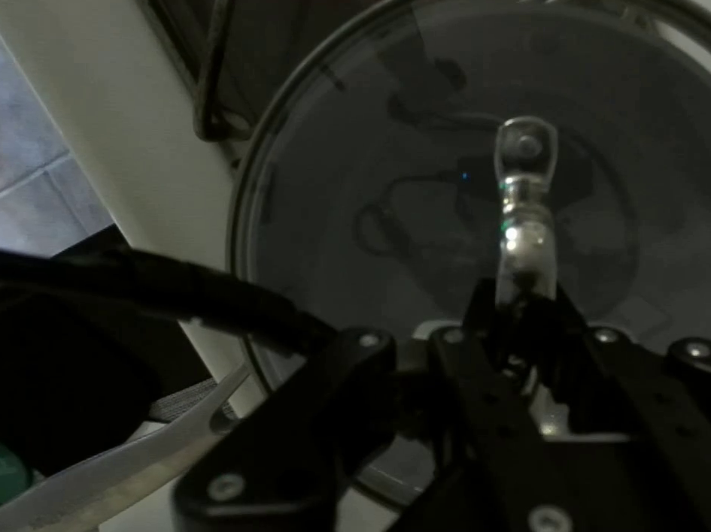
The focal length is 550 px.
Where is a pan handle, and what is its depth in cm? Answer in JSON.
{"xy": [117, 469], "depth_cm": 21.0}
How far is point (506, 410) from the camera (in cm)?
9.4
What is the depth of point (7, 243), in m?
1.301
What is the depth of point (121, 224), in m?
0.300
